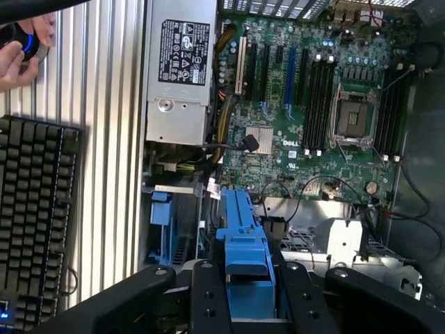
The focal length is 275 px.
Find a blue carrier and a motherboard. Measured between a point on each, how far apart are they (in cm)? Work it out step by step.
Blue carrier: pixel (245, 244), depth ≈ 12.2 cm
Motherboard: pixel (313, 104), depth ≈ 44.9 cm
Difference in the image plane ≈ 19.8 cm
Depth difference = 44.9 - 12.2 = 32.7 cm
Distance = sqrt(difference in the image plane^2 + depth difference^2) = sqrt(19.8^2 + 32.7^2) = 38.2 cm
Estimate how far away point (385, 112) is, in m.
0.46
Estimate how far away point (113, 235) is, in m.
0.49
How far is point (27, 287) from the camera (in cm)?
45.6
